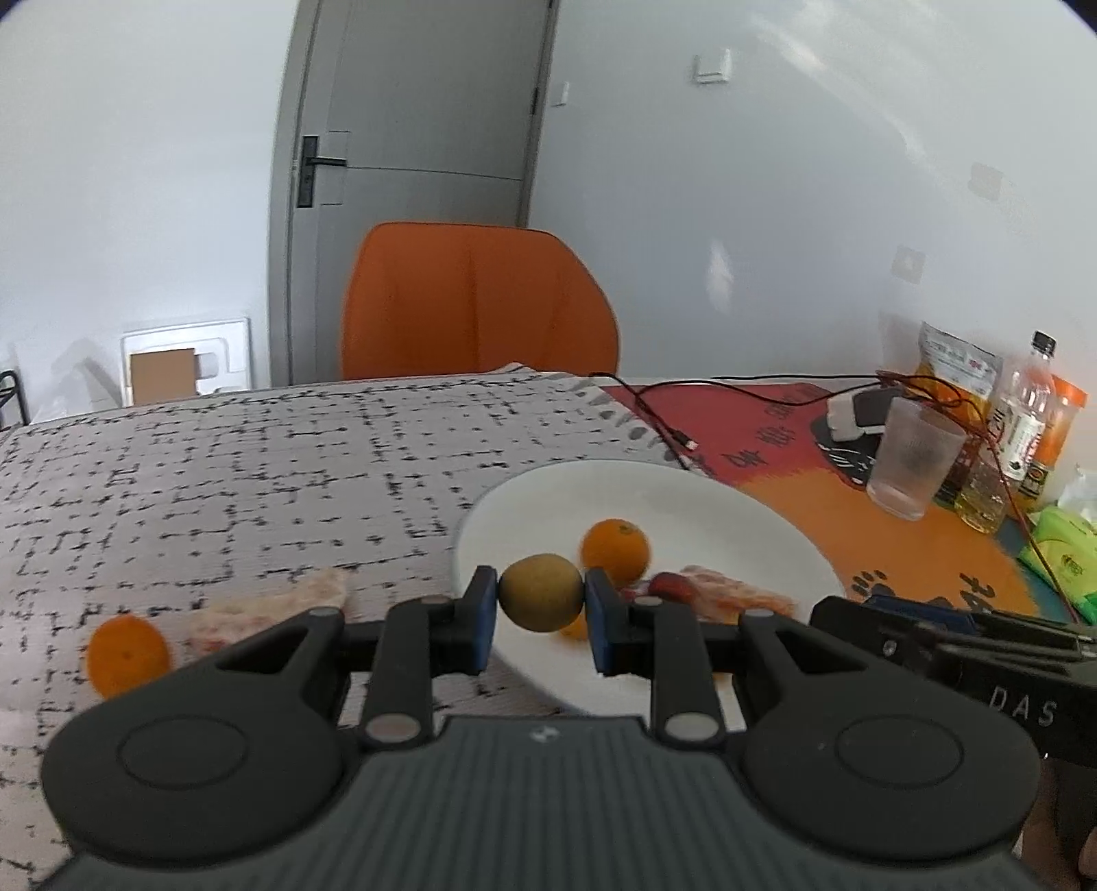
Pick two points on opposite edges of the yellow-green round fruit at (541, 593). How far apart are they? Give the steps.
Physical size ≈ 2.2 cm
Opposite edges: (541, 554), (541, 632)
Apparent size = 632 - 554 = 78 px
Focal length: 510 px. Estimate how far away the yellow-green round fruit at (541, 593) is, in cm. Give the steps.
Depth = focal length × physical size / apparent size = 510 × 2.2 / 78 = 14.4 cm
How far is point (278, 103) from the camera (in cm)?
109.7
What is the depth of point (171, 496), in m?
0.272
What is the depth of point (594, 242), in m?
1.329
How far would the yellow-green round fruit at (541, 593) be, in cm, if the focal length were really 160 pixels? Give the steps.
Depth = focal length × physical size / apparent size = 160 × 2.2 / 78 = 4.5 cm
